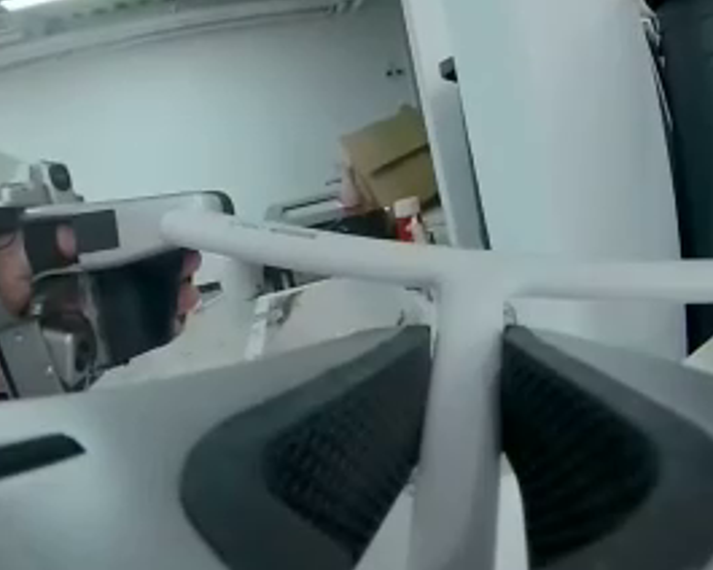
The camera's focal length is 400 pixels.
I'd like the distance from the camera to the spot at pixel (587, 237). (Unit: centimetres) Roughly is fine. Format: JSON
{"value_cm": 48}
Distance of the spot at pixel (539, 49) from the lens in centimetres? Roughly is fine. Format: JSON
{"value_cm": 40}
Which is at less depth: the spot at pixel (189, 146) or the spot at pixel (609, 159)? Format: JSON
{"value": "spot at pixel (609, 159)"}
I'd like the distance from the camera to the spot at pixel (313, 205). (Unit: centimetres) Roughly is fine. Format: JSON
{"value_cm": 231}
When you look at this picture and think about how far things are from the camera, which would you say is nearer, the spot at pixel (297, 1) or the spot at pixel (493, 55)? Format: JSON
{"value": "spot at pixel (493, 55)"}
